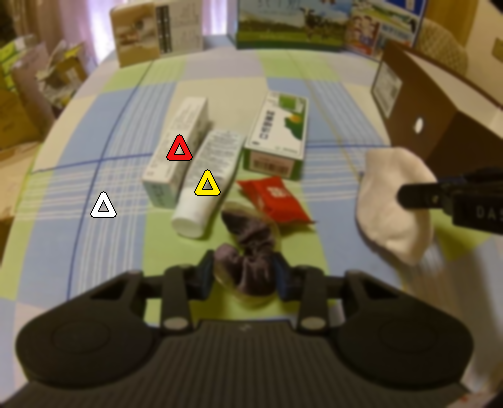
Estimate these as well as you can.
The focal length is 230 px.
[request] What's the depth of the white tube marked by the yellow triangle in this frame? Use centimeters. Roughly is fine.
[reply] Roughly 20 cm.
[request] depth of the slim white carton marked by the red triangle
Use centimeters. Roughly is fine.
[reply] Roughly 20 cm.
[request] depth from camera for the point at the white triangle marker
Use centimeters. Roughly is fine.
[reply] Roughly 20 cm.
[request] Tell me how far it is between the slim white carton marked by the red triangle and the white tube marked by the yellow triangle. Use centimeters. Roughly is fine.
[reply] Roughly 4 cm.
